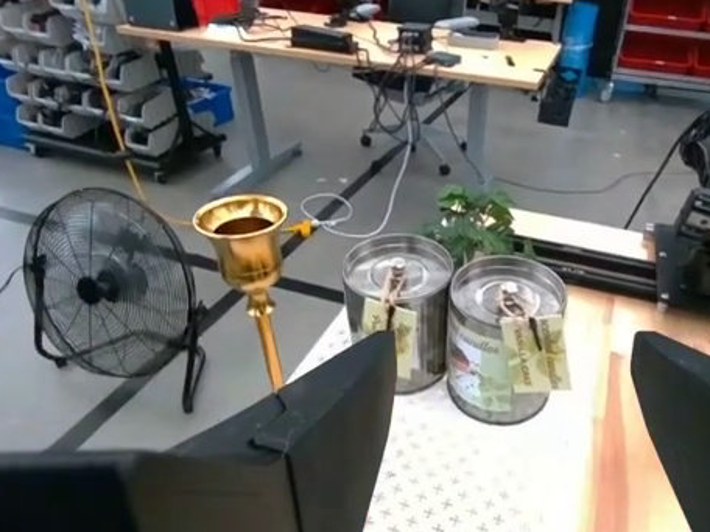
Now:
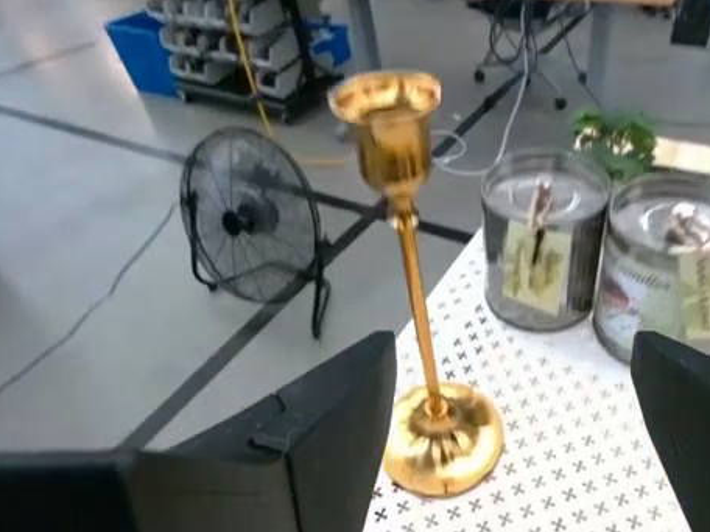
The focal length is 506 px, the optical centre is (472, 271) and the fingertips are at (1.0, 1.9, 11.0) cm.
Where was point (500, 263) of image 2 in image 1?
[360, 335]
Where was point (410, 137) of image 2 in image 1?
[262, 246]
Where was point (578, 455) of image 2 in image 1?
[439, 497]
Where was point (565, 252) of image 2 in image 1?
[414, 325]
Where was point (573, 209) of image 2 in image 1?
[422, 286]
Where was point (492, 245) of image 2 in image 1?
[353, 318]
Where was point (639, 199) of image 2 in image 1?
[477, 277]
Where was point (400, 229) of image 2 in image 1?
[257, 316]
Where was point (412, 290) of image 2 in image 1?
[271, 368]
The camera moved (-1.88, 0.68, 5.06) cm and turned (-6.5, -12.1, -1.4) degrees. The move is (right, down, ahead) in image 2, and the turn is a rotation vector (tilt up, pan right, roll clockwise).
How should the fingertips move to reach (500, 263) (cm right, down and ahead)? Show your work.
Match in image 1: (360, 335)
Lens distortion: small
Corrected for the turn = (360, 335) rotated by (6.5, 12.1, 1.4) degrees = (468, 275)
Shift in x = 468 - 500 = -32 px
Pixels from centre = 468 - 472 = -4 px
Depth = (focal length × move right - pixels from centre × move ahead) / shift = (506 × (-1.88) - (-4) × 5.06) / (-32) = (-951.28 - (-20.24)) / (-32) = -931.04 / (-32) = 29.1 cm
Right of the camera = (x - centre x) × depth / focal length = (500 - 472) × 29.1 / 506 = 1.6 cm
Down from the camera = (y - centre y) × depth / focal length = (263 - 271) × 29.1 / 506 = -0.5 cm
From the fingertips = (right, down, depth) - fingertips = (1.6, -0.5, 29.1) - (1.0, 1.9, 11.0) = (0.6, -2.4, 18.1) cm
If I closed now, would that point be between the fingertips? no
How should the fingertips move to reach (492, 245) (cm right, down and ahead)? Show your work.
Match in image 1: (353, 318)
Lens distortion: small
Corrected for the turn = (353, 318) rotated by (6.5, 12.1, 1.4) degrees = (462, 258)
Shift in x = 462 - 492 = -30 px
Pixels from centre = 462 - 472 = -10 px
Depth = (focal length × move right - pixels from centre × move ahead) / shift = (506 × (-1.88) - (-10) × 5.06) / (-30) = (-951.28 - (-50.6)) / (-30) = -900.68 / (-30) = 30.0 cm
Right of the camera = (x - centre x) × depth / focal length = (492 - 472) × 30.0 / 506 = 1.2 cm
Down from the camera = (y - centre y) × depth / focal length = (245 - 271) × 30.0 / 506 = -1.5 cm
From the fingertips = (right, down, depth) - fingertips = (1.2, -1.5, 30.0) - (1.0, 1.9, 11.0) = (0.2, -3.4, 19.0) cm
If I closed now, would that point be between the fingertips? no
